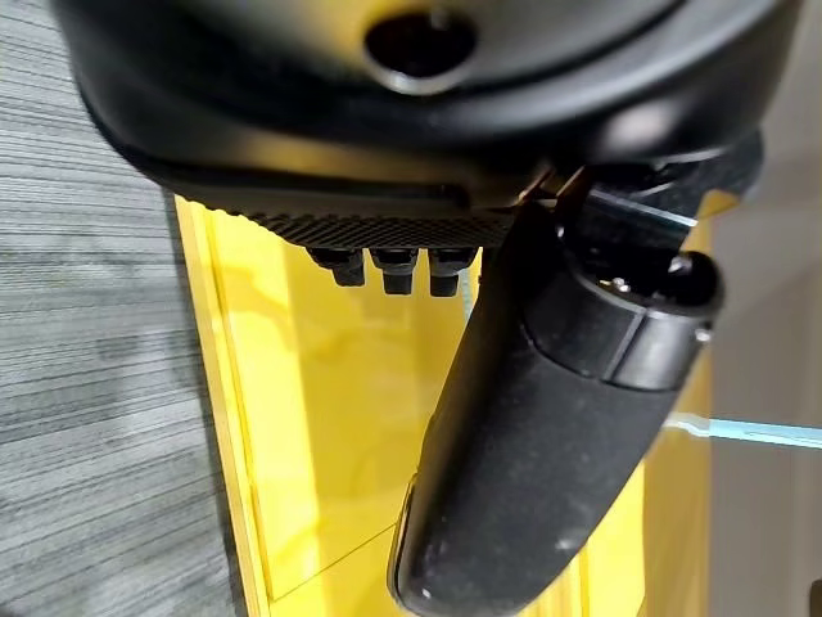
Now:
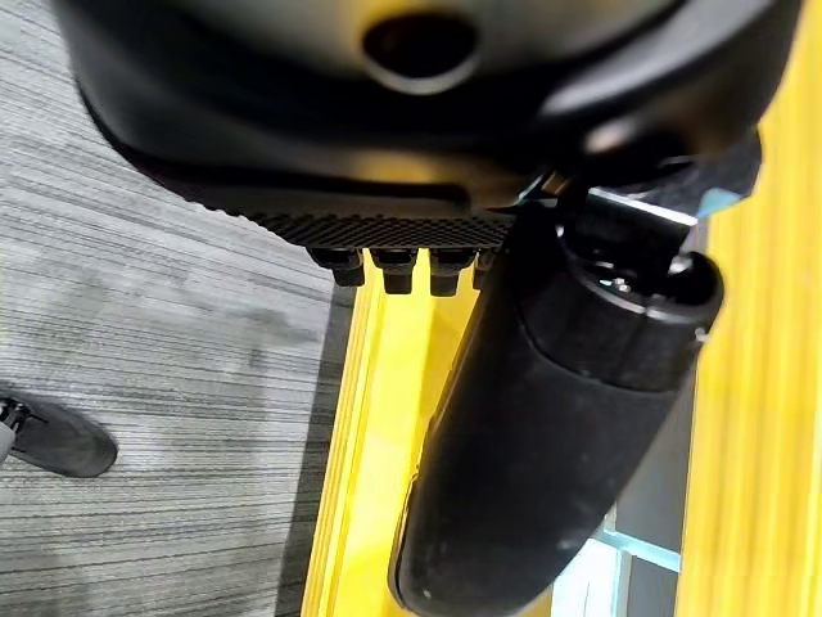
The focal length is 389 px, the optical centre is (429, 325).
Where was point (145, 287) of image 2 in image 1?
out of view
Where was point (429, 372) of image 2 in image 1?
[303, 315]
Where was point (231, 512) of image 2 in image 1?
[146, 503]
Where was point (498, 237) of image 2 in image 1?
on the gripper
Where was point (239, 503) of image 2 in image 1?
[151, 493]
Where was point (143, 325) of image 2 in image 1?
out of view
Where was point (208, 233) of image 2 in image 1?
out of view
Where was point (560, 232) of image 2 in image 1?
on the gripper
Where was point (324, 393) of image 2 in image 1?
hidden
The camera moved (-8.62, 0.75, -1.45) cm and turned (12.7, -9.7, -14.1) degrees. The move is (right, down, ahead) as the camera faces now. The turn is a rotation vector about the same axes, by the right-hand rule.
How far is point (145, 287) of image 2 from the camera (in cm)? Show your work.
Match in image 1: out of view, so can't triangulate
Estimated depth ≈ 52.3 cm
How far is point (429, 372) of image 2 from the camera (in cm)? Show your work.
Match in image 1: (303, 315)
Lens distortion: small
With the camera's turn undone = (303, 315) rotated by (-12.7, 9.7, 14.1) degrees = (367, 378)
Disparity in x = 367 - 429 = -62 px
Pixels from centre = 367 - 429 = -62 px
Depth = (focal length · move right - pixels from centre · move ahead) / disparity = (389 · (-8.62) - (-62) · (-1.45)) / (-62) = (-3353.18 - 89.9) / (-62) = -3443.08 / (-62) = 55.5 cm
